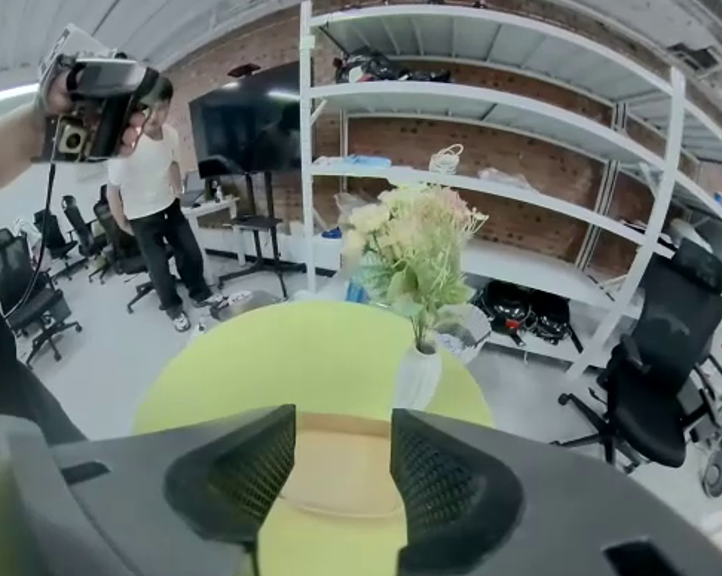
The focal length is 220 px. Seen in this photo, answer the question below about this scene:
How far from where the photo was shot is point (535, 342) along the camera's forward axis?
1.31 m

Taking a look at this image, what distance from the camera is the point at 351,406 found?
12.84 inches

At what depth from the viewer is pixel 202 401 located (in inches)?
11.83

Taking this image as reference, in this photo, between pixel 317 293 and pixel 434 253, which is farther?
pixel 317 293

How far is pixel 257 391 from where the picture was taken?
0.33m

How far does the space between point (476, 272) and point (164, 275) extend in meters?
2.18

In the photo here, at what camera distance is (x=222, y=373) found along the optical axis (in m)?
0.36

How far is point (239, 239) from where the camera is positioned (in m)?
2.31

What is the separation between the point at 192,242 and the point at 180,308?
556 mm

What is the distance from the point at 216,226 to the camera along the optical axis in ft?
8.13

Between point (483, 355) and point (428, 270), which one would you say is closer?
point (428, 270)

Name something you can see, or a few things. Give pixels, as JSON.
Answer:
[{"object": "shallow tan rectangular container", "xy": [343, 483]}]

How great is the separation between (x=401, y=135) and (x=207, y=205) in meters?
1.80

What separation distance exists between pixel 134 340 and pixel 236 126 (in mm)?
1853

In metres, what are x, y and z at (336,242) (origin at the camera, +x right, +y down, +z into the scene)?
(-0.148, -0.278, 1.359)

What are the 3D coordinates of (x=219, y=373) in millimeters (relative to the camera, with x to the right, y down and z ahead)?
(-264, 158, 355)

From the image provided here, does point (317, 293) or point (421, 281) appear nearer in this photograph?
point (421, 281)

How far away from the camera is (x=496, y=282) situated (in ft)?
4.84
